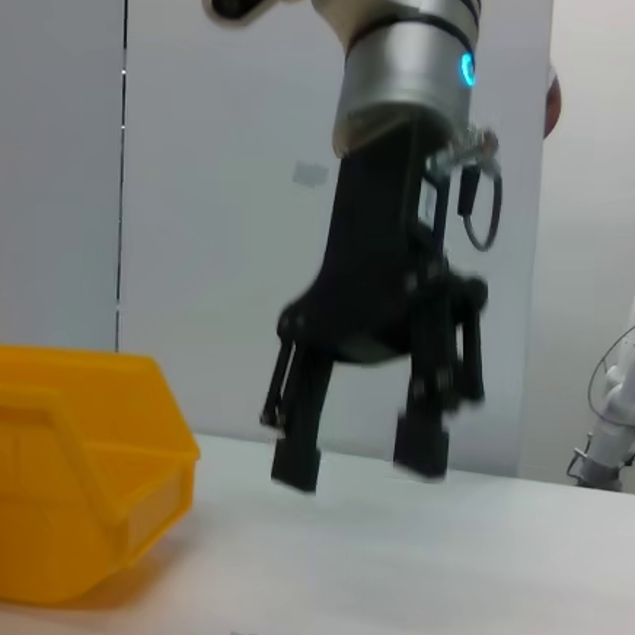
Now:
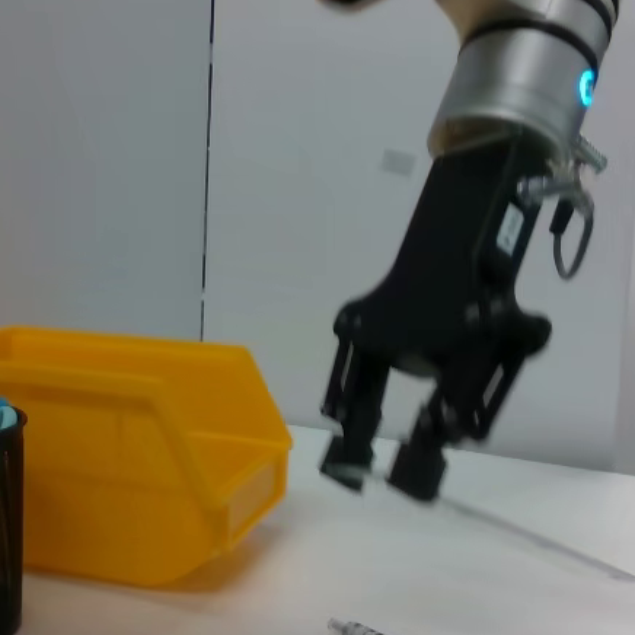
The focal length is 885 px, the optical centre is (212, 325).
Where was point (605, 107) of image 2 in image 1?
[505, 122]
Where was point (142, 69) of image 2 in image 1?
[51, 76]
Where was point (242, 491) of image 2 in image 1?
[144, 504]
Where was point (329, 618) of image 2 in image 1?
[231, 631]
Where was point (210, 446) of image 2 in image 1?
[116, 458]
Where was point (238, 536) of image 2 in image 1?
[139, 550]
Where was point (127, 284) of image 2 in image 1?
[36, 294]
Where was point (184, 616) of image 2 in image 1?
[82, 634]
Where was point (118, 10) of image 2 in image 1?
[25, 16]
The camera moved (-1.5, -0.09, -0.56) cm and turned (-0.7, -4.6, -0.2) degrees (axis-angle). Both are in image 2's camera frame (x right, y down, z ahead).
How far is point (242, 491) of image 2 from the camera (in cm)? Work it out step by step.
Match in image 1: (144, 504)
Lens distortion: small
With the camera's turn undone = (144, 504) rotated by (0.7, 4.6, 0.2) degrees = (215, 492)
Parallax in x = 215 - 242 = -27 px
Pixels from centre = 215 - 212 = 3 px
Depth = (focal length × move right - pixels from centre × move ahead) / parallax = (885 × (-1.5) - 3 × (-0.56)) / (-27) = (-1327.5 - (-1.68)) / (-27) = -1325.82 / (-27) = 49.1 cm
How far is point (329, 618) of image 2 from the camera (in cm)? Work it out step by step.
Match in image 1: (231, 631)
Lens distortion: small
With the camera's turn undone = (231, 631) rotated by (0.7, 4.6, 0.2) degrees = (301, 621)
Parallax in x = 301 - 329 = -28 px
Pixels from centre = 301 - 212 = 89 px
Depth = (focal length × move right - pixels from centre × move ahead) / parallax = (885 × (-1.5) - 89 × (-0.56)) / (-28) = (-1327.5 - (-49.84)) / (-28) = -1277.66 / (-28) = 45.6 cm
